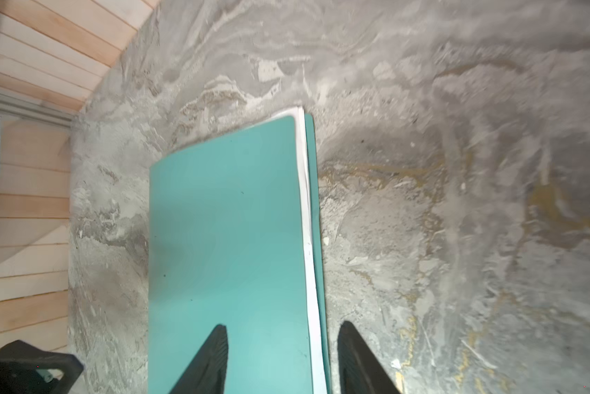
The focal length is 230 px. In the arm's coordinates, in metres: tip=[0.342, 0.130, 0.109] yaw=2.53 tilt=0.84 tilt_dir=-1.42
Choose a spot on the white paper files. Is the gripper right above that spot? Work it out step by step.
White paper files: at (308, 234)
Where the gripper would land: (354, 289)
Offset right in the image ≈ -0.036 m
Offset up in the image ≈ 0.036 m
Image right, in the arm's axes = (cos(yaw), sin(yaw)) = (cos(2.53), sin(2.53)) = (-0.819, 0.574)
Image up, in the arm's axes = (-sin(yaw), cos(yaw)) = (-0.574, -0.819)
Move = offset right * image right + offset up * image up = -0.036 * (-0.819, 0.574) + 0.036 * (-0.574, -0.819) = (0.009, -0.050) m
Target = tip + move = (0.342, 0.130) + (0.009, -0.050) = (0.351, 0.080) m
Length of the move = sqrt(0.009^2 + (-0.050)^2) = 0.051 m
Lined up (within 0.02 m)? 0.051 >= 0.02, so no
